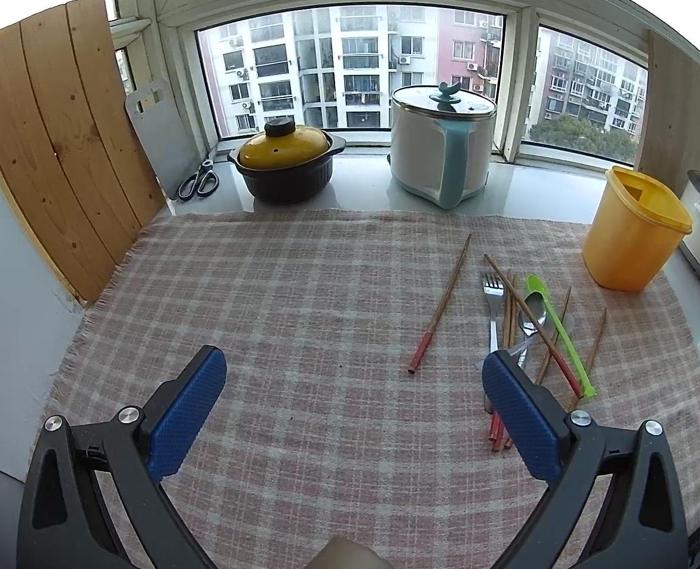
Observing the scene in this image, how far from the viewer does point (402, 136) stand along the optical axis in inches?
16.62

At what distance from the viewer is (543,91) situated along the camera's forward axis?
0.47 metres

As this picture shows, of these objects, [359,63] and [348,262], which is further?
[359,63]

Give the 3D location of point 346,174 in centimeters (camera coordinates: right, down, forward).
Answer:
(-0.6, -19.8, 53.6)

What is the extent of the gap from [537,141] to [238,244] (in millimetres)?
670

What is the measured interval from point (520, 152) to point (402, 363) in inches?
21.51

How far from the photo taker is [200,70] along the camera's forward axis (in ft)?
1.61

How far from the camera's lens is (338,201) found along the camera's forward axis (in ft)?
1.59

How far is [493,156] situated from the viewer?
1.877 ft

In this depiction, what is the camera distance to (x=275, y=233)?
43.7cm

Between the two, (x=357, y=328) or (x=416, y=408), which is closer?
(x=416, y=408)

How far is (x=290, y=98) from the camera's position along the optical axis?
0.57 meters

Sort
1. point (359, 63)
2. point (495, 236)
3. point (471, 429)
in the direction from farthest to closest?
1. point (359, 63)
2. point (495, 236)
3. point (471, 429)

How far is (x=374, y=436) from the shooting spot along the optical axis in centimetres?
25.9

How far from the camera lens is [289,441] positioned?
25.8cm

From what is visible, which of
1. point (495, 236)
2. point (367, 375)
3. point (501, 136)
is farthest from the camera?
point (501, 136)

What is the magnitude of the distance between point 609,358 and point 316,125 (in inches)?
26.97

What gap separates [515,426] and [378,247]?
34.3 centimetres

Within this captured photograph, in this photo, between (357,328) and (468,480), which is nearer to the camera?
(468,480)

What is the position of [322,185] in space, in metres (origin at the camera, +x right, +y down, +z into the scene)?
(-0.045, -0.162, 0.492)

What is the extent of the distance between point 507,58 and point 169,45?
67.5 cm

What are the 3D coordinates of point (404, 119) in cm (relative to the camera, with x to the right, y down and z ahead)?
(7.9, -23.6, 39.5)

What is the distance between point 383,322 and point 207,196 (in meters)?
0.41
